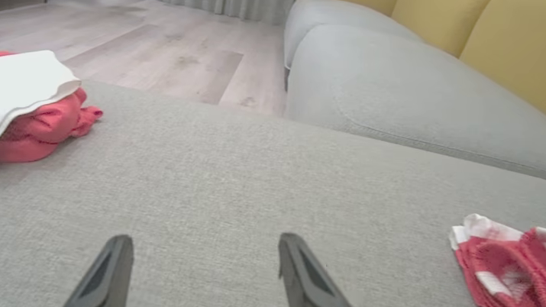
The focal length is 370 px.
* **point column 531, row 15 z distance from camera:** 1298 mm
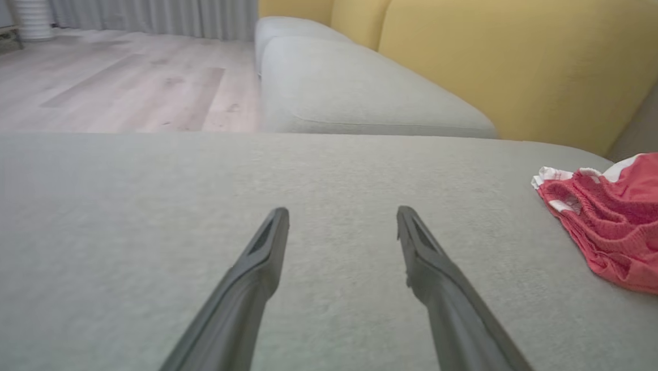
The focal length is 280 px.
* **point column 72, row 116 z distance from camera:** 1190 mm
